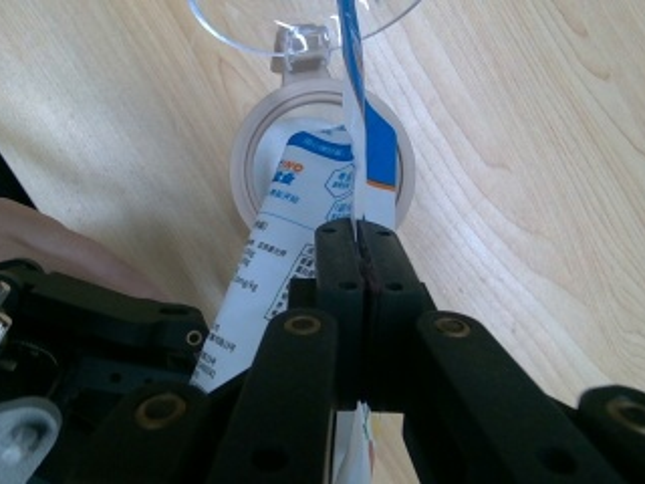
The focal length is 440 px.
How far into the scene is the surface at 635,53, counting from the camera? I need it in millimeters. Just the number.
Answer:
303
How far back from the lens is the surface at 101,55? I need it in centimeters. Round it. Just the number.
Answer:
26
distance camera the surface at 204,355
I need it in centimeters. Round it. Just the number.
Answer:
14
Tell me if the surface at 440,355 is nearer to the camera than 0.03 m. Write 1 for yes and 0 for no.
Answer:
0
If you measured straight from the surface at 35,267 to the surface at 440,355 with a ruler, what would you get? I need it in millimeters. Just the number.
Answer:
127
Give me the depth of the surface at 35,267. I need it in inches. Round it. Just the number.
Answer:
5
